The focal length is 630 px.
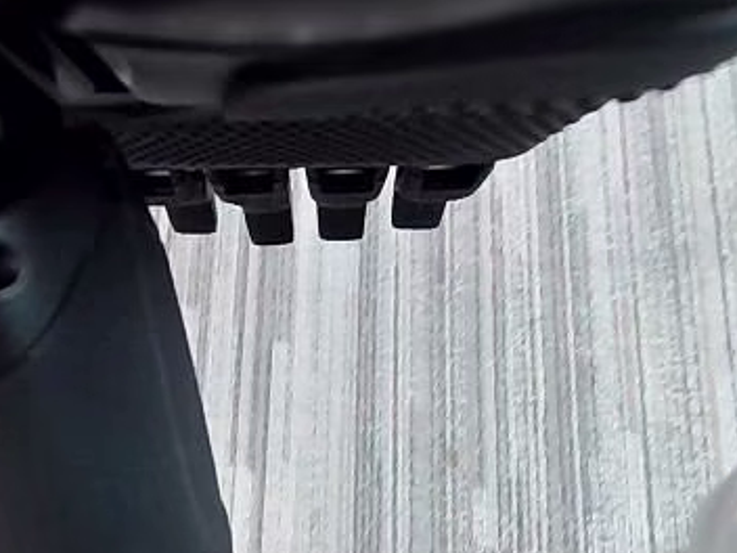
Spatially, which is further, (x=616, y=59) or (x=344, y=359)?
(x=344, y=359)

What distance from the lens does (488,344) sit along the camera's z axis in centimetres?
63.2

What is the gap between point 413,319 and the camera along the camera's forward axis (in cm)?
65.8

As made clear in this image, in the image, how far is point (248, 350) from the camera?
0.70 metres

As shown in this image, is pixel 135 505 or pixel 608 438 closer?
pixel 135 505

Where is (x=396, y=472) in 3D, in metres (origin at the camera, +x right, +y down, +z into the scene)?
(0.028, 0.194, 0.619)

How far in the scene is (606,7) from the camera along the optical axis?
54 mm

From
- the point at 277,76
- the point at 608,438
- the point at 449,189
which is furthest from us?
the point at 608,438

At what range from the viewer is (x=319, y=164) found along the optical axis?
0.09 meters

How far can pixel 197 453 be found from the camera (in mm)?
74

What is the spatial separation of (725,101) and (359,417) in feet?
1.46

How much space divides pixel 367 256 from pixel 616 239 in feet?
0.78

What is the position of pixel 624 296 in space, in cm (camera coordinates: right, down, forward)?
(22.9, 2.0, 61.1)

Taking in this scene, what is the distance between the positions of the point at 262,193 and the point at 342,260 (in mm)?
586

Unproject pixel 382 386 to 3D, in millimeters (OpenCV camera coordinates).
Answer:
(14, 113, 647)

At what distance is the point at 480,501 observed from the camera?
1.944 ft

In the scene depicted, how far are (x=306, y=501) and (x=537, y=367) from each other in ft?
0.86

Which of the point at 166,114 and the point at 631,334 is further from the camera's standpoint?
the point at 631,334

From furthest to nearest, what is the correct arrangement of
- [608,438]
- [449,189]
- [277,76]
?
1. [608,438]
2. [449,189]
3. [277,76]

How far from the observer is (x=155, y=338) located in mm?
64

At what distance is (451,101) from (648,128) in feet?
2.12

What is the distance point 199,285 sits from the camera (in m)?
0.74
